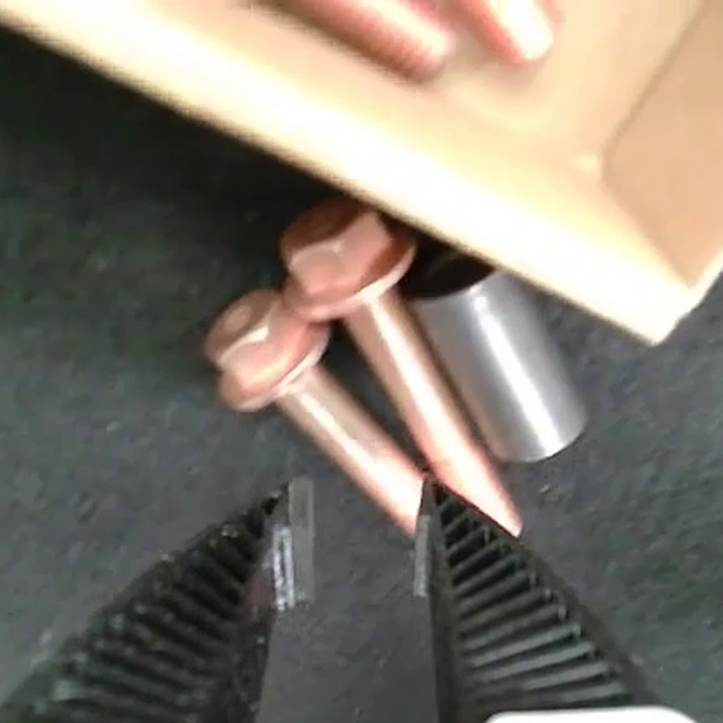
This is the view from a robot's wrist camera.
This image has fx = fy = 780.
The physical length of the grey sleeve seen at (500, 368) comes to roughly 3.6 cm.
Width-wise, the grey sleeve seen at (500, 368) comes in at 1.6 cm.
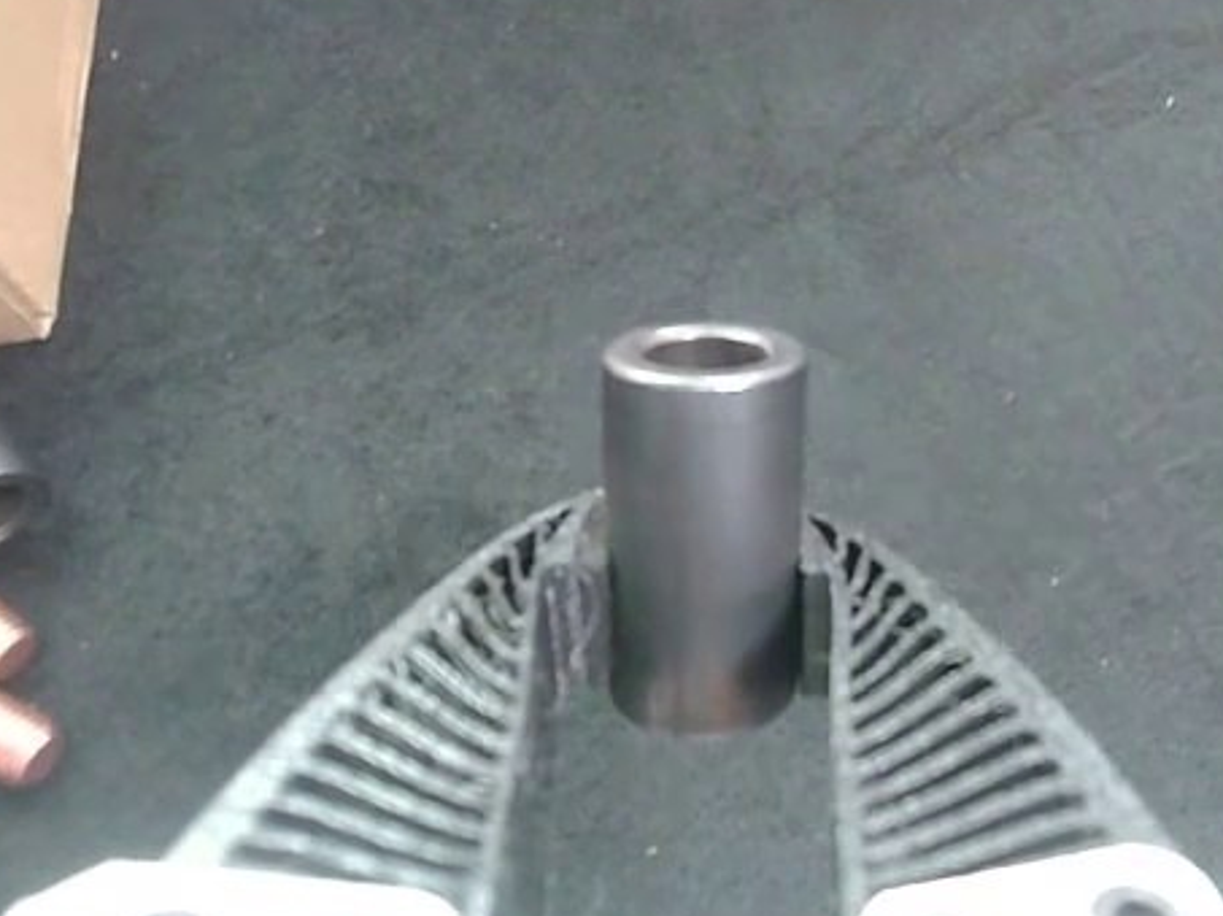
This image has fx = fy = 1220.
The physical length of the upright grey sleeve seen at (703, 509) comes to roughly 3.9 cm.
Width-wise, the upright grey sleeve seen at (703, 509) comes in at 1.8 cm.
